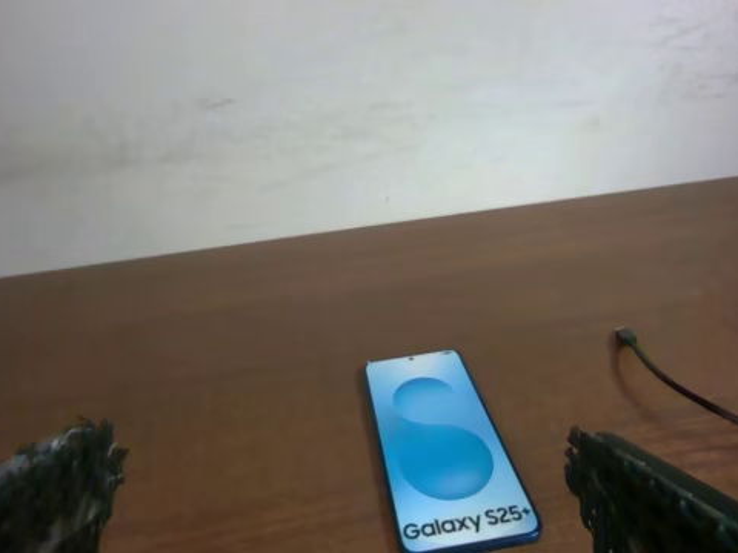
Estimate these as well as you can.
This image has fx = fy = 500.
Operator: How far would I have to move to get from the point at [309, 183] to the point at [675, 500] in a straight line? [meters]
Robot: 0.565 m
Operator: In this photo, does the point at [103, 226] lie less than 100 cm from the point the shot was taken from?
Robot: yes
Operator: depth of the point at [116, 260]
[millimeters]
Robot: 608 mm
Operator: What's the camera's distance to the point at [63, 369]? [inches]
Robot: 16.6 in
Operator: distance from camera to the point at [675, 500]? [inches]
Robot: 2.8 in
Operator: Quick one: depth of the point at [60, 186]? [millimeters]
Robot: 558 mm
